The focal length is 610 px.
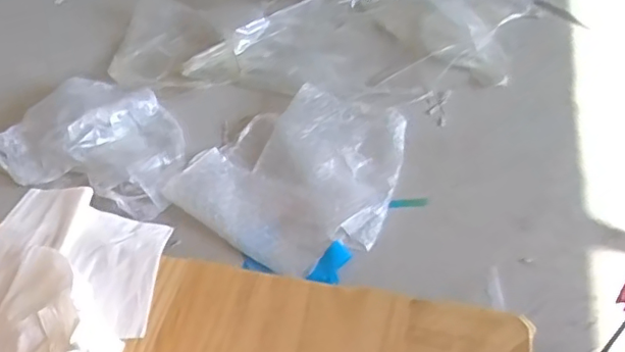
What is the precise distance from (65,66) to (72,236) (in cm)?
105.1

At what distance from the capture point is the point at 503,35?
1.385 metres

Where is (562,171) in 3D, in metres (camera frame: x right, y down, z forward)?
(0.442, -0.007, 1.089)

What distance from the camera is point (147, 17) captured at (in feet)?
5.067

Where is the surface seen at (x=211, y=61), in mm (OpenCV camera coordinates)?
(-235, -266, 1414)

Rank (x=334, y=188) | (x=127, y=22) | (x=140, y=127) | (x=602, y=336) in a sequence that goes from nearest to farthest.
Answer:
(x=602, y=336)
(x=334, y=188)
(x=140, y=127)
(x=127, y=22)

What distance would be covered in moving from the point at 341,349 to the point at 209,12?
114.6 cm

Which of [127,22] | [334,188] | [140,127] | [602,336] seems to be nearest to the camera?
[602,336]

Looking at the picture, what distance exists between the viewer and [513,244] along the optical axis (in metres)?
1.083

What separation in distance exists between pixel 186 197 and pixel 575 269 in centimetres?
71.9

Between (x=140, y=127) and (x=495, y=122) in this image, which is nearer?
(x=495, y=122)

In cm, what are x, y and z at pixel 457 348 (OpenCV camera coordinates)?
(11.5, 13.7, 48.7)

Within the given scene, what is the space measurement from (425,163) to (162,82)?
63.6cm

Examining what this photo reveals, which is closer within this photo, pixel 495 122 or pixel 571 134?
pixel 571 134

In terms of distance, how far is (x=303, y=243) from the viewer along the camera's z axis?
3.757 ft

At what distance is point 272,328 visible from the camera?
0.507 m

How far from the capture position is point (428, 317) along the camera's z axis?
0.500 meters

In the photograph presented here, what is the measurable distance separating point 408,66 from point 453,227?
0.366 metres

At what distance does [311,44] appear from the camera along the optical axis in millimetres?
1491

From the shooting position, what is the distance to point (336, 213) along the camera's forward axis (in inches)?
44.70

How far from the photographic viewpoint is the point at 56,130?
1.313 m

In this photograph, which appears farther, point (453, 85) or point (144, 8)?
point (144, 8)

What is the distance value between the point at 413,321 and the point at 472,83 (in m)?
0.868
